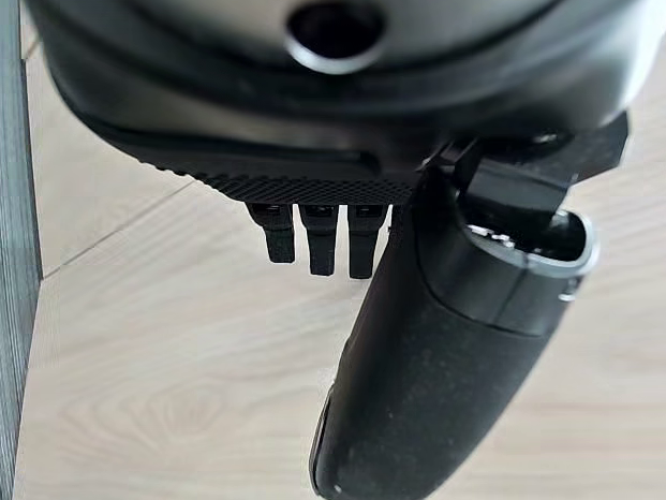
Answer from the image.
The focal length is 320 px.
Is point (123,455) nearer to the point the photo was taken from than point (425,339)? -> no
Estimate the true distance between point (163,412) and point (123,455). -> about 84 millimeters
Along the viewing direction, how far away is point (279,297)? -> about 298 millimeters
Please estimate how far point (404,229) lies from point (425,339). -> about 22 millimeters
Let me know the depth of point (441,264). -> about 58 millimeters
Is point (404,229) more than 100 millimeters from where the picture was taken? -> no
